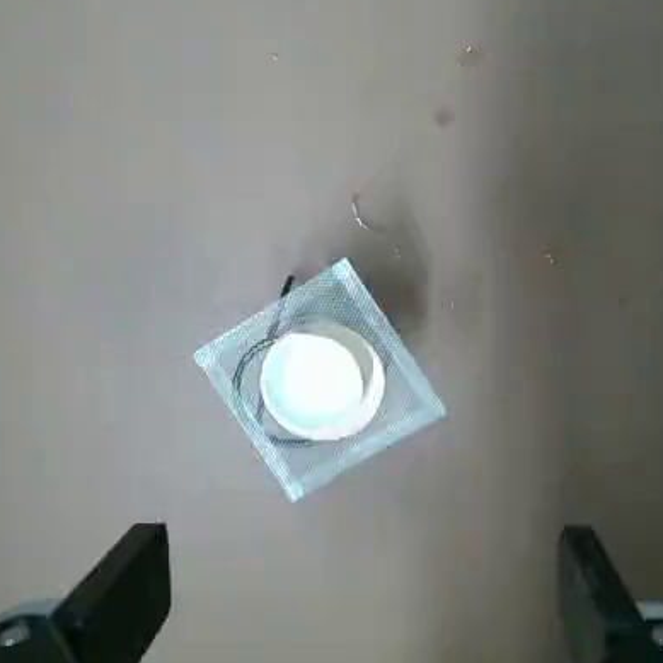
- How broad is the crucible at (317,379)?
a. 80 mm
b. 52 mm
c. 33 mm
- a. 80 mm
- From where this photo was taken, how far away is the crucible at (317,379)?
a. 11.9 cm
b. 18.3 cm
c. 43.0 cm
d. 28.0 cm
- c. 43.0 cm
